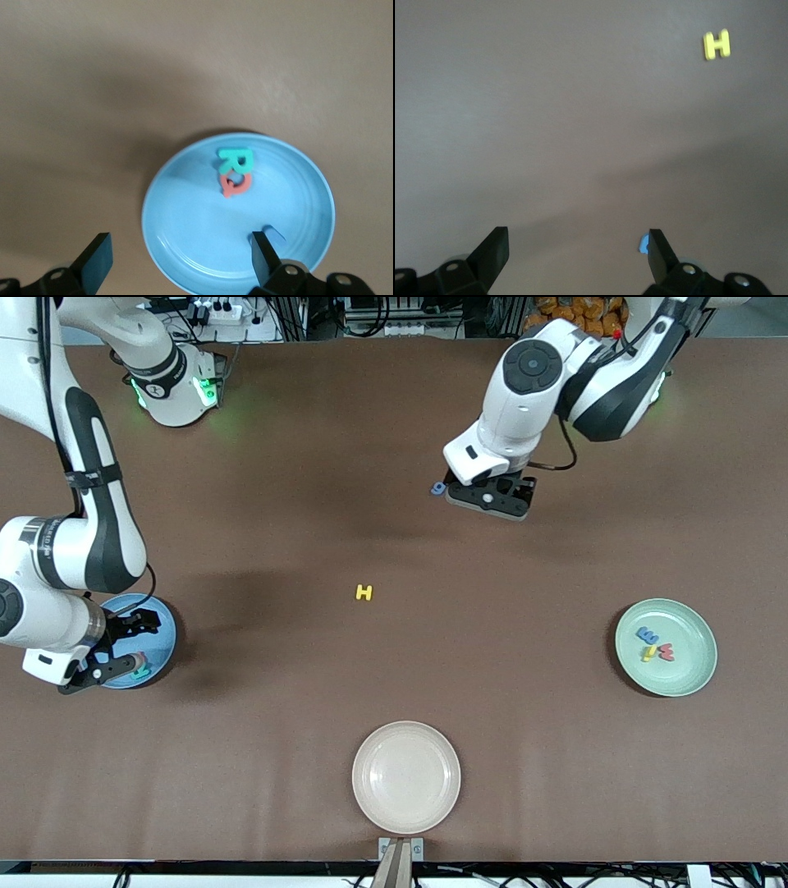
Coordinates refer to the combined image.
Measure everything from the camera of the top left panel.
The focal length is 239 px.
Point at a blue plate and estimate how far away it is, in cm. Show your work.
Position in the image: (294, 185)
Edges: (145, 244), (326, 181)
Apparent span = √((326 − 145)² + (244 − 181)²) = 192 px
True span ≈ 19.3 cm
Depth = focal length × true span ÷ apparent span = 239 × 19.3 ÷ 192 = 24.0 cm
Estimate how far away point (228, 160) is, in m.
0.226
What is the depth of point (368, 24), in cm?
21.2
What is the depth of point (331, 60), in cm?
22.1
